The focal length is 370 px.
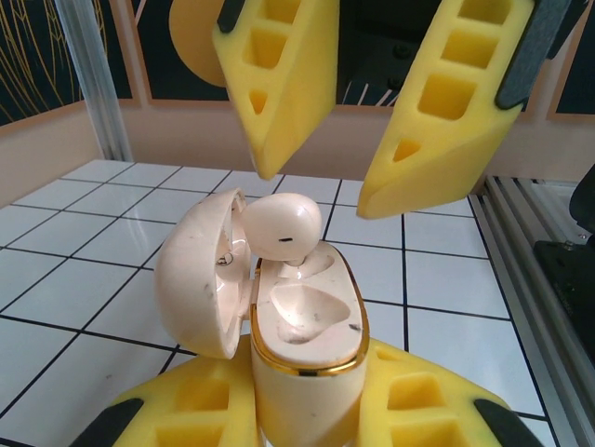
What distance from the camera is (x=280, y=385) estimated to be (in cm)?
6.5

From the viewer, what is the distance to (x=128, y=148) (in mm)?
773

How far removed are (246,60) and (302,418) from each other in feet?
0.279

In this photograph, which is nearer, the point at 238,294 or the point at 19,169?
the point at 238,294

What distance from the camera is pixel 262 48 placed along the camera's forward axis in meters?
0.098

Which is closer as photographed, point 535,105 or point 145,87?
point 535,105

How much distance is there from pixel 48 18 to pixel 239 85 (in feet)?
2.374

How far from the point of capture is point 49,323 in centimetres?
35.6

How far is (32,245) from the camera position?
0.474 metres

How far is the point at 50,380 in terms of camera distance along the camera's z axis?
30.2 centimetres

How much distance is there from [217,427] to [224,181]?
59.4 cm

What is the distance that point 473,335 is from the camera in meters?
0.335

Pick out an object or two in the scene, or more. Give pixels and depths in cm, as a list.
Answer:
- pale beige charging case [307,373]: 6.2 cm

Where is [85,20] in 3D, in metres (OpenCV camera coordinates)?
(-0.372, -0.364, 0.645)

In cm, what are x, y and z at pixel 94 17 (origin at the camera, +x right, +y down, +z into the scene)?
(-35.9, -37.1, 64.8)

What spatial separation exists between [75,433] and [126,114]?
2.078 feet

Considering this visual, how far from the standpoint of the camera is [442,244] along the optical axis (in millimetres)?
460

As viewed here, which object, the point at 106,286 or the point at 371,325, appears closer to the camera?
the point at 371,325
